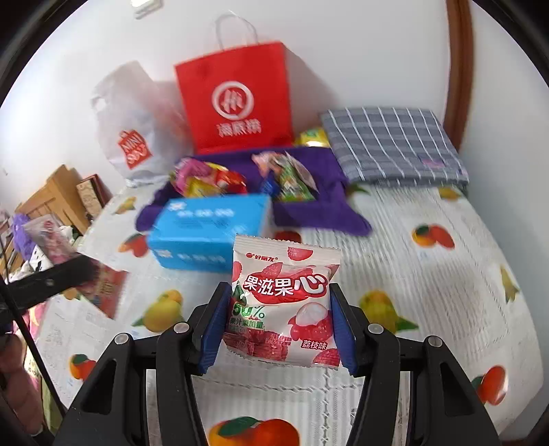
Input: Quick check: width of the lychee gummy packet in cm? Round it. Digits only.
Output: 5
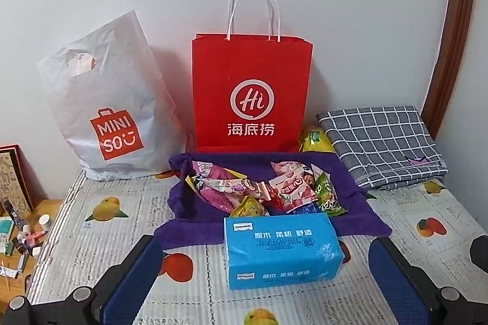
Input: Quick check: width of the blue tissue pack in cm? Round it. Digits only.
Output: 10
